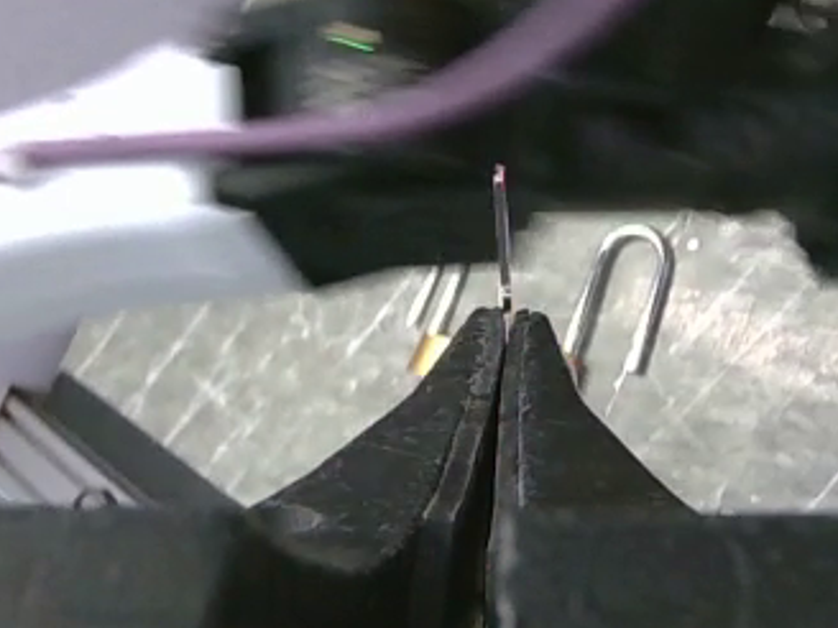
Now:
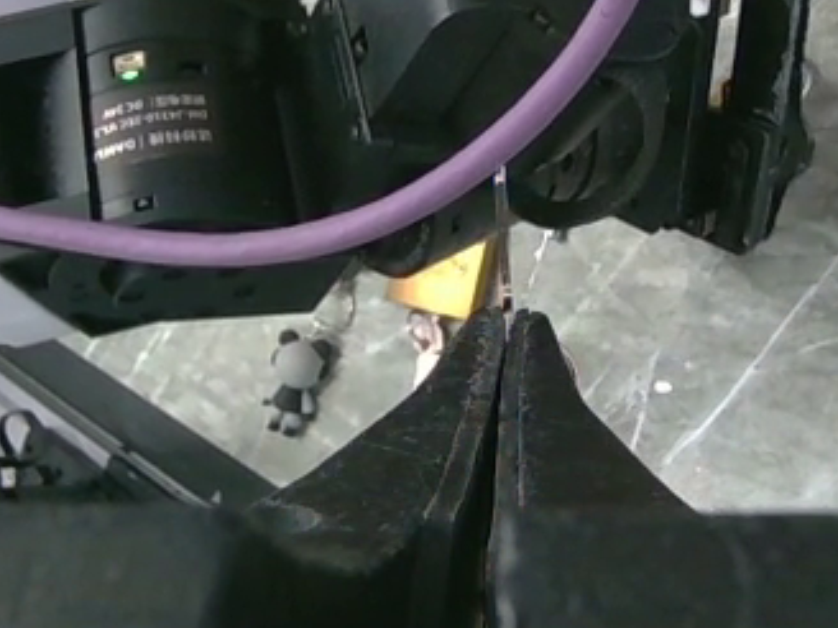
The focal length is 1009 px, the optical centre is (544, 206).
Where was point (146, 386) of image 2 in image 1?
[223, 477]
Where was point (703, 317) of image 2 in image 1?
[769, 455]
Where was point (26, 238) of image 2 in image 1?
moved
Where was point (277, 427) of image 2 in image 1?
hidden
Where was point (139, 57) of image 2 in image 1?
moved
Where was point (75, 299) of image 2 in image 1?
moved
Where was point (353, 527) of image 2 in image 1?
on the gripper
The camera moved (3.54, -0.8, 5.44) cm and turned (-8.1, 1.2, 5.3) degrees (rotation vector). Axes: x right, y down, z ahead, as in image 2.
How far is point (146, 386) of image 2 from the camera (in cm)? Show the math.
Same point in image 1: (223, 477)
Lens distortion: small
With the camera's turn undone = (223, 477) rotated by (8.1, -1.2, -5.3) degrees = (229, 359)
Disparity in x = 229 - 146 = 83 px
Pixels from centre = 229 - 544 = -315 px
Depth = (focal length · move right - pixels from centre · move ahead) / disparity = (1009 · 3.54 - (-315) · 5.44) / 83 = (3571.86 - (-1713.6)) / 83 = 5285.46 / 83 = 63.7 cm
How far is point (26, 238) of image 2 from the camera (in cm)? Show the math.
Same point in image 1: it moved, so can't triangulate
Estimated depth ≈ 21.4 cm
